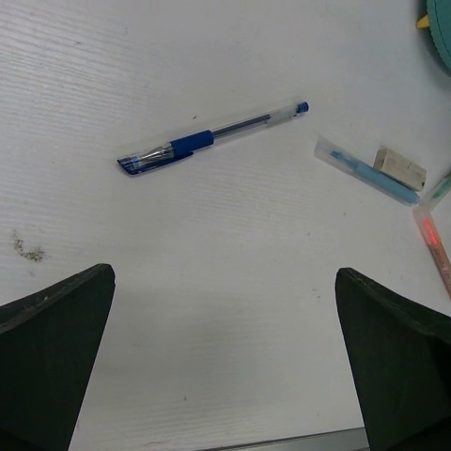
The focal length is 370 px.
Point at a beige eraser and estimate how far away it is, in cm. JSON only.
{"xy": [391, 163], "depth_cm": 31.4}
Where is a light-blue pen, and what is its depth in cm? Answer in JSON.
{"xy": [328, 152], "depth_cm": 29.6}
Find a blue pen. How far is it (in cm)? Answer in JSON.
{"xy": [136, 163], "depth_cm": 23.3}
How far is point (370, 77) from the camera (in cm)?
31.1
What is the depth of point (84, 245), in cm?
23.0
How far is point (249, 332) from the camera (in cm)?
28.3
